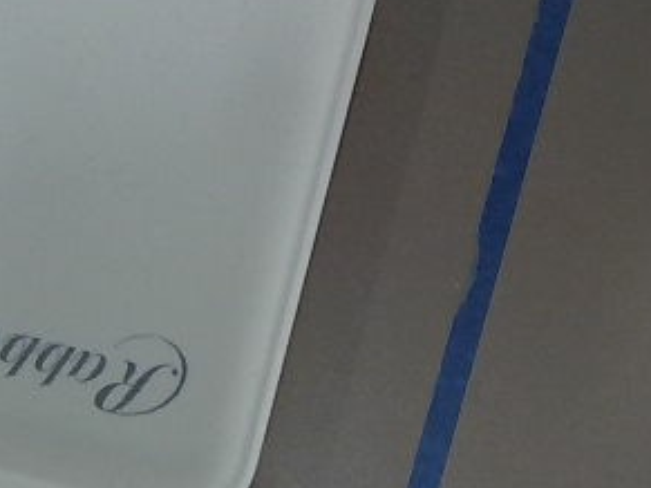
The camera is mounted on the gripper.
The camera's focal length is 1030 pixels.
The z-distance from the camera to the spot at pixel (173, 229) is 0.33 m.
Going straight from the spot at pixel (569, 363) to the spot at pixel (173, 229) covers 0.13 m.
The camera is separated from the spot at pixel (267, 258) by 0.33 m.
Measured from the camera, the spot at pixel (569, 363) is 0.33 m away.
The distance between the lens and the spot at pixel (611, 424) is 0.33 m.
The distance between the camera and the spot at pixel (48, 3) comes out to 0.33 m.
